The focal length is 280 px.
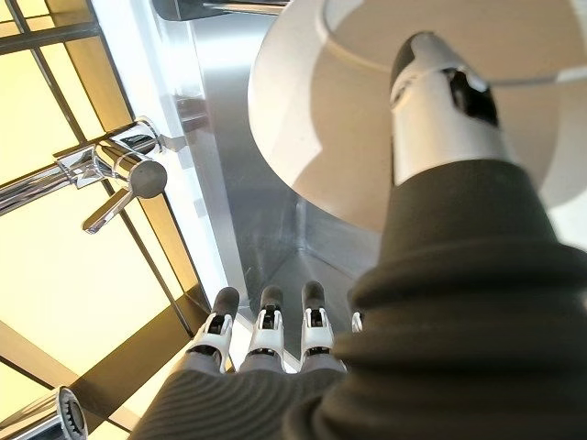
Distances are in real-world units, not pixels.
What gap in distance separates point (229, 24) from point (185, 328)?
59.7cm

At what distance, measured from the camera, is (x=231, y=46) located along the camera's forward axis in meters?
0.290

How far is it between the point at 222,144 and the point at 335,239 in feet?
1.221

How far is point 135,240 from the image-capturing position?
19.89 inches

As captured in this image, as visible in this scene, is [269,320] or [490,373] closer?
[490,373]

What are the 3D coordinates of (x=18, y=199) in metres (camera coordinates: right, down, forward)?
(-0.248, -0.021, 0.260)

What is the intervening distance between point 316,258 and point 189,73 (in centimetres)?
50.3

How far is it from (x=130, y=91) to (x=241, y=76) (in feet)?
0.459

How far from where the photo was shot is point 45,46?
0.289 m

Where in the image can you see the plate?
(321,127)

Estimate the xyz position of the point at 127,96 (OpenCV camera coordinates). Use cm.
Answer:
(-19.9, -15.6, 35.1)

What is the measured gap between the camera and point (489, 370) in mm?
41

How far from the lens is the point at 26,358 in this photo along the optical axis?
0.436m

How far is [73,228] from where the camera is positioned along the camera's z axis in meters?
0.411

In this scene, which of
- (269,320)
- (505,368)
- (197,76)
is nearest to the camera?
(505,368)

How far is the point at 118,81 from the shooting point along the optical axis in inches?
13.53

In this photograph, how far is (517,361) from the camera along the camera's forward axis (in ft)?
0.131

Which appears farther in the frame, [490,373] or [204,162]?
[204,162]
